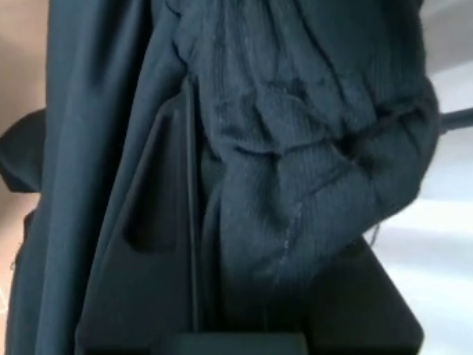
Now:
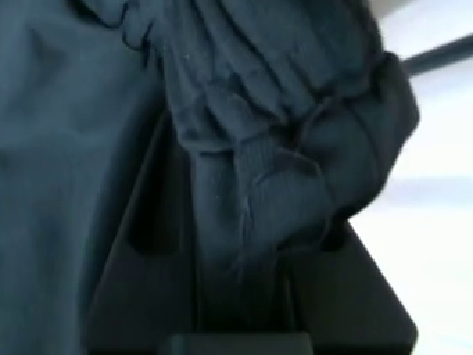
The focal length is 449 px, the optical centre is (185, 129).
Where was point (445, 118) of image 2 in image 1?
[472, 184]
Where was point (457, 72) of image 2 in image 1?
out of view
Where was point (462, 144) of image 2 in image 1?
out of view
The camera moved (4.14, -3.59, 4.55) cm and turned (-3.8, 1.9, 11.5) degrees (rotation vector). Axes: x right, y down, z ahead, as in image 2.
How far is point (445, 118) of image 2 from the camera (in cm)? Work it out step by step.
Same point in image 1: (472, 184)
Lens distortion: small
Corrected for the turn = (472, 184) rotated by (3.8, -1.9, -11.5) degrees = (453, 98)
Parallax in y = 98 - 118 = -20 px
Pixels from centre = 98 - 129 = -31 px
Depth = (focal length * move down - pixels from centre * move ahead) / parallax = (449 * (-3.59) - (-31) * 4.55) / (-20) = (-1611.91 - (-141.05)) / (-20) = -1470.86 / (-20) = 73.5 cm
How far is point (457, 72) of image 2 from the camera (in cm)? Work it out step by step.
Same point in image 1: out of view, so can't triangulate
Depth: about 70.5 cm
